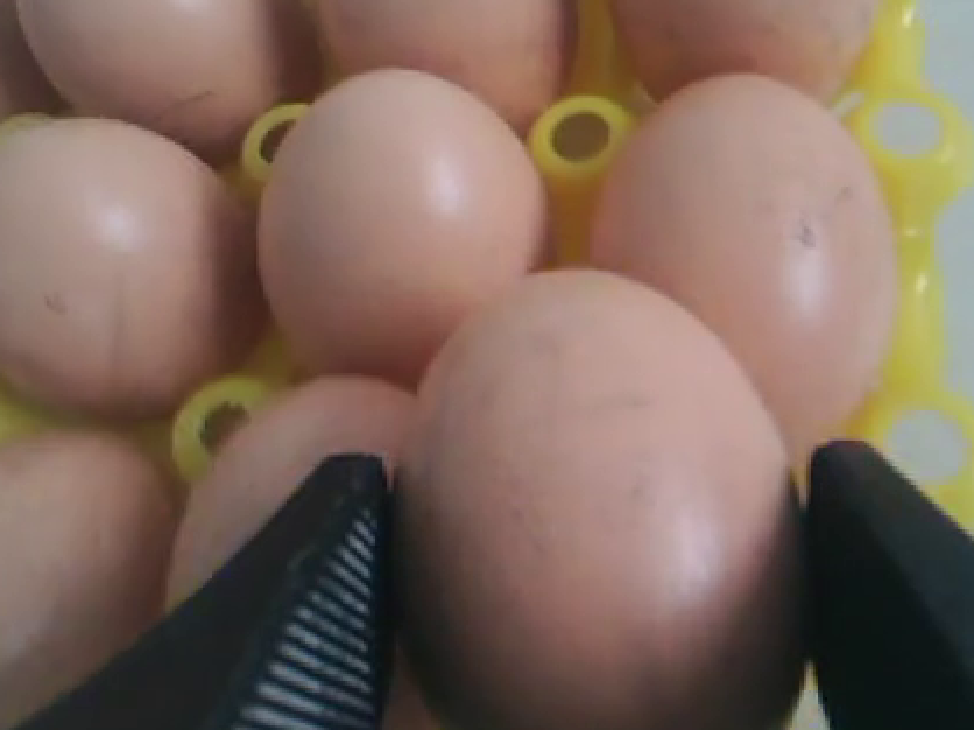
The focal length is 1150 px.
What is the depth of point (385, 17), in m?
0.173
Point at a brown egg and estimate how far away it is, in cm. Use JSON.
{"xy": [602, 558], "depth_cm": 9.6}
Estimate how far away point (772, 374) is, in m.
0.138
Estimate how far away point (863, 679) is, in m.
0.099
